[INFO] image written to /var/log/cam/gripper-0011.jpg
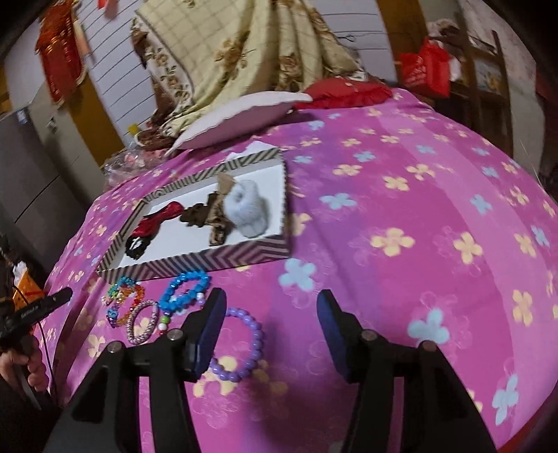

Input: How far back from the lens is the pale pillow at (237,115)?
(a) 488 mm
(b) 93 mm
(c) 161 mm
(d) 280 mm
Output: a
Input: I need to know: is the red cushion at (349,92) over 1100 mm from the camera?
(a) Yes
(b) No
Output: b
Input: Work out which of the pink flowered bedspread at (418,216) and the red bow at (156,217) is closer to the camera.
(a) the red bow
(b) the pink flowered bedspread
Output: b
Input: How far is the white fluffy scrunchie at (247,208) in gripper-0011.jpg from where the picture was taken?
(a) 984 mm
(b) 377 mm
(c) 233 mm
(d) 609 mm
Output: c
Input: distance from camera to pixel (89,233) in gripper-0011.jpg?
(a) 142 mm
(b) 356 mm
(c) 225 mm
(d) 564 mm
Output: d
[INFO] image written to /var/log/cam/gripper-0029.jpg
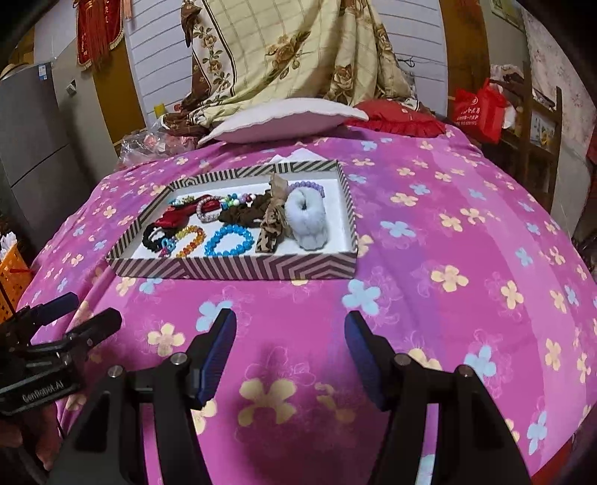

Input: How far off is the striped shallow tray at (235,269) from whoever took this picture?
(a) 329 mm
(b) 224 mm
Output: b
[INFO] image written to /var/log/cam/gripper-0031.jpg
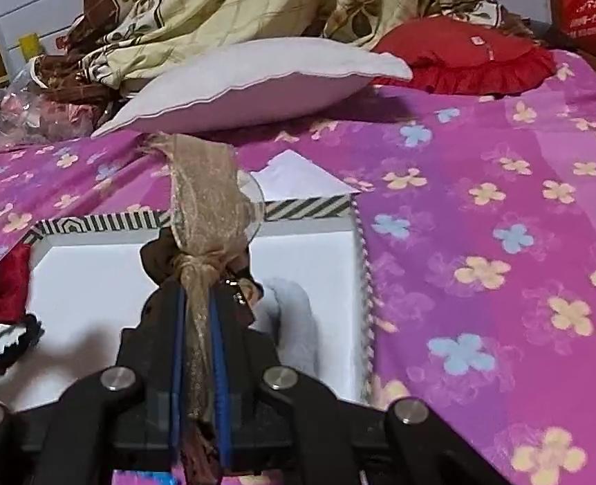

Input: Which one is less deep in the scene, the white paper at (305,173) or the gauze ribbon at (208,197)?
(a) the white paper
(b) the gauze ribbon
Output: b
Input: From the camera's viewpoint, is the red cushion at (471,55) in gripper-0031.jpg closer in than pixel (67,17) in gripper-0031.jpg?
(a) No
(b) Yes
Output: b
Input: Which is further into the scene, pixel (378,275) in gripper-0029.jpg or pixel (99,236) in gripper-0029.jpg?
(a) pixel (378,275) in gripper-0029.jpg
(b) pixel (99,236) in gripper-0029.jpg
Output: b
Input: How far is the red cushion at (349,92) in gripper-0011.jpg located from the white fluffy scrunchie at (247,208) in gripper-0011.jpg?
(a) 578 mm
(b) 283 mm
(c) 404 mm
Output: a
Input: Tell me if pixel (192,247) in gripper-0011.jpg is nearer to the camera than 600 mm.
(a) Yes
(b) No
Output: a
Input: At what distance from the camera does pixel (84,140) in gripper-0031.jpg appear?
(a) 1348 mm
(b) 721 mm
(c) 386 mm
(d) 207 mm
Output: b
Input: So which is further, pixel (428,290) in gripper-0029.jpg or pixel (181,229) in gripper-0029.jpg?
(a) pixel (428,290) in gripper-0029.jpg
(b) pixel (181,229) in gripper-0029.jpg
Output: b
